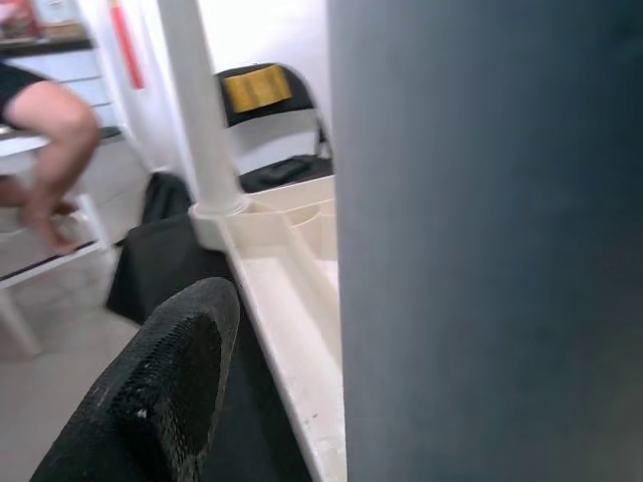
Prompt: Depth reading at the spot at 217,313?
A. 8 cm
B. 4 cm
Response: A

Prompt: Check whether the distance from the camera to the spot at 603,270 is below 10 cm.
A. Yes
B. No
Response: A

Prompt: How far is the spot at 209,326 from where the picture was taken?
A. 8 cm
B. 17 cm
Response: A

Prompt: What is the depth value of the spot at 188,434?
A. 5 cm
B. 14 cm
C. 9 cm
D. 7 cm
Response: D

